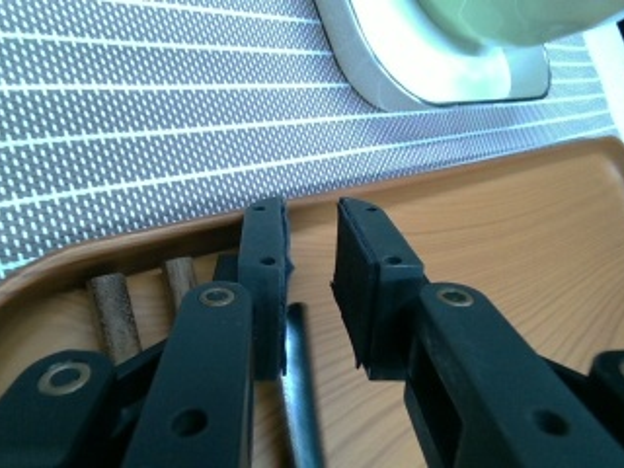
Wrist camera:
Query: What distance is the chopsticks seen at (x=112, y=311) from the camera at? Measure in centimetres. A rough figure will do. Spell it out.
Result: Eight centimetres.
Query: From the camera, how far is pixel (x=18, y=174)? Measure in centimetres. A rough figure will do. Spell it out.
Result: Eight centimetres.
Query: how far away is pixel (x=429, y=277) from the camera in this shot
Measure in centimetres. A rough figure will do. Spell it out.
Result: Fifteen centimetres.
